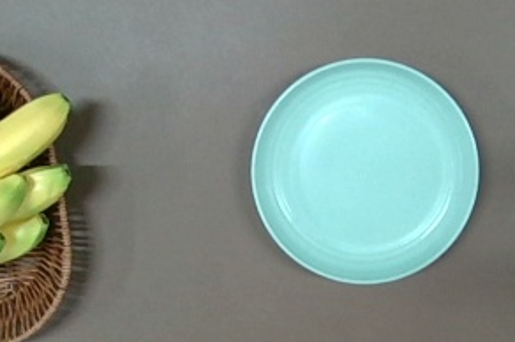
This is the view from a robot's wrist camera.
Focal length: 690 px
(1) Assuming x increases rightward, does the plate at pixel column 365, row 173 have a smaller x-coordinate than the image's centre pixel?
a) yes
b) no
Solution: b) no
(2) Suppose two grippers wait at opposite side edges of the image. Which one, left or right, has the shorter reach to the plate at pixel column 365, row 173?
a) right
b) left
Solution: a) right
